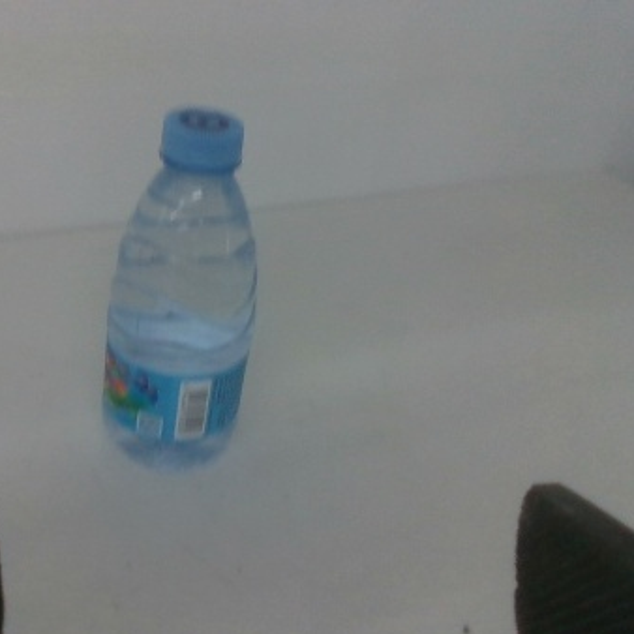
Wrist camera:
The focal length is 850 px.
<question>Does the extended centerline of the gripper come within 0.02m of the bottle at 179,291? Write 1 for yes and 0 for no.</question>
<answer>0</answer>
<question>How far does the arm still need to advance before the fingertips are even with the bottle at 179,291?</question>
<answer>0.22m</answer>
